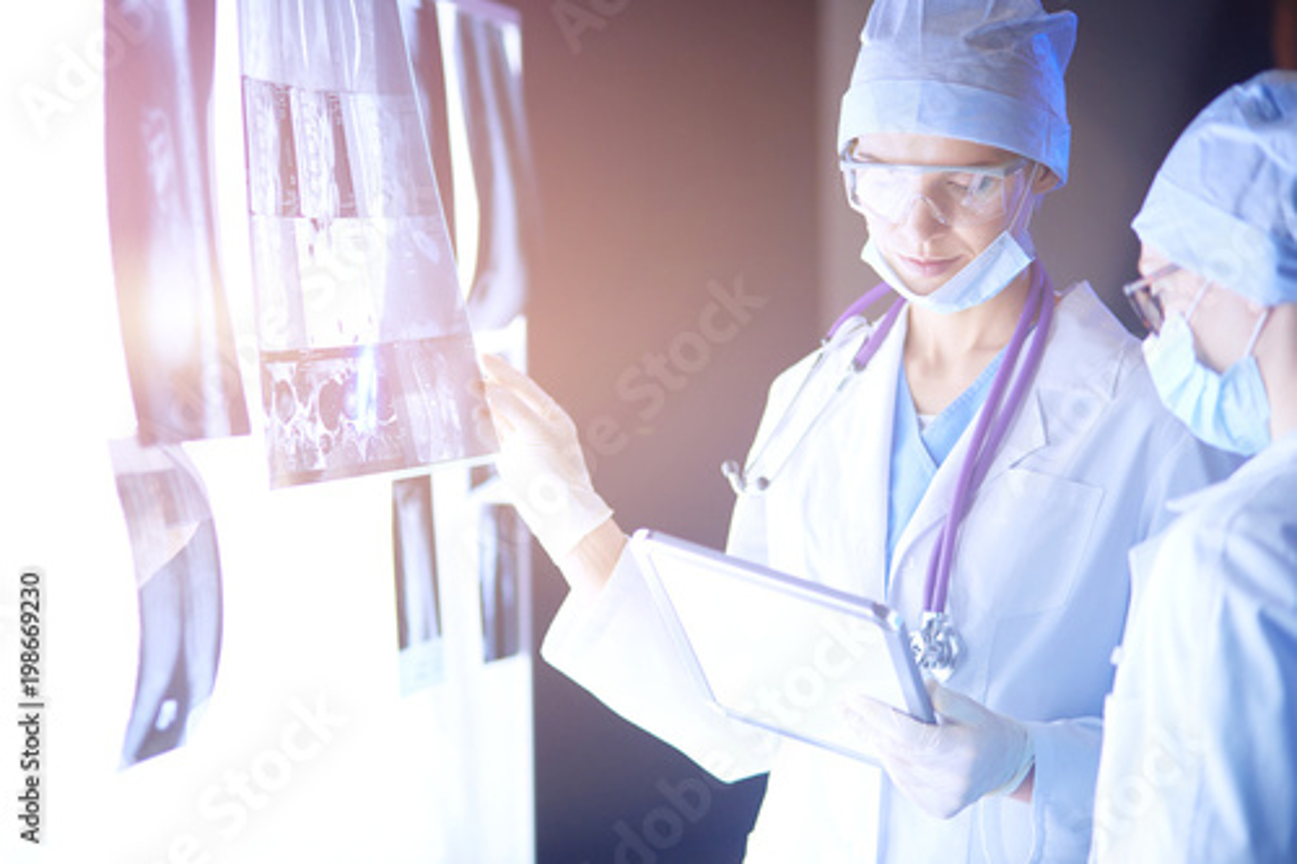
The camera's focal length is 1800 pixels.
the clipboard maximum length: 24 centimeters
estimated width of the stethoscope: 16 centimeters
